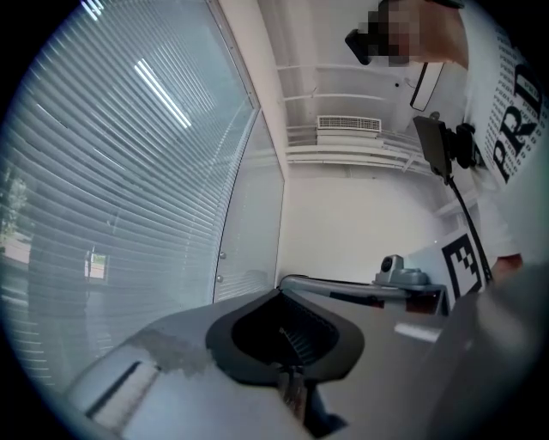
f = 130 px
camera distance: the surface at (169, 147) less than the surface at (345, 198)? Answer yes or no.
yes
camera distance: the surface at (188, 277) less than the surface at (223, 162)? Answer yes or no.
yes
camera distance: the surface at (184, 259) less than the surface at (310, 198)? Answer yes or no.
yes
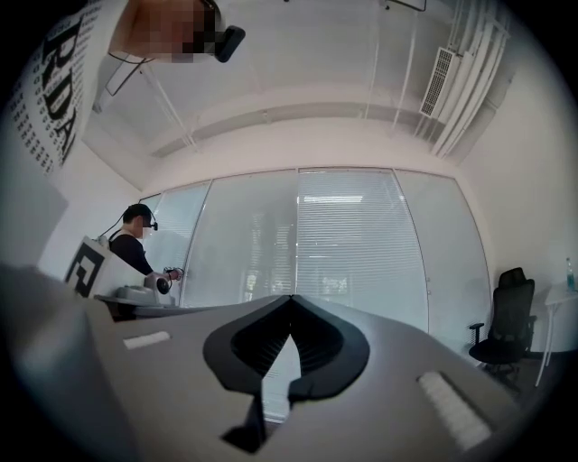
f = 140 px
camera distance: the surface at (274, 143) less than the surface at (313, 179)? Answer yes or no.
no
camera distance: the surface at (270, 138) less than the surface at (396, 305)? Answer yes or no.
no
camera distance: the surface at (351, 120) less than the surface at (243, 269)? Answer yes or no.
no
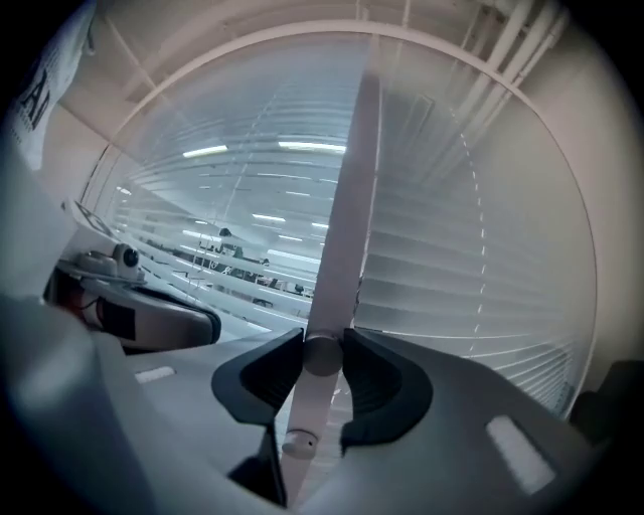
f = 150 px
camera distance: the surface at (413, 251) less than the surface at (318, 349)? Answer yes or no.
no
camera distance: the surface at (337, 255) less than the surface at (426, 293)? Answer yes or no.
yes
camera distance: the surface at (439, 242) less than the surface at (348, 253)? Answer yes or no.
no
